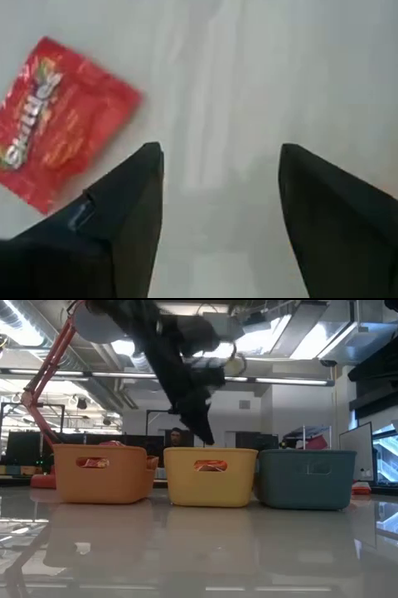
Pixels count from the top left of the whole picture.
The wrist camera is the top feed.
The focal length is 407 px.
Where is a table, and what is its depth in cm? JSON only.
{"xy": [293, 27], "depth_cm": 21.1}
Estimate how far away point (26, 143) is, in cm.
22.3
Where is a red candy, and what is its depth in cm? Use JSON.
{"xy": [55, 122], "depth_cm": 22.0}
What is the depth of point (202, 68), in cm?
21.9
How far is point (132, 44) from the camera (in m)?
0.232
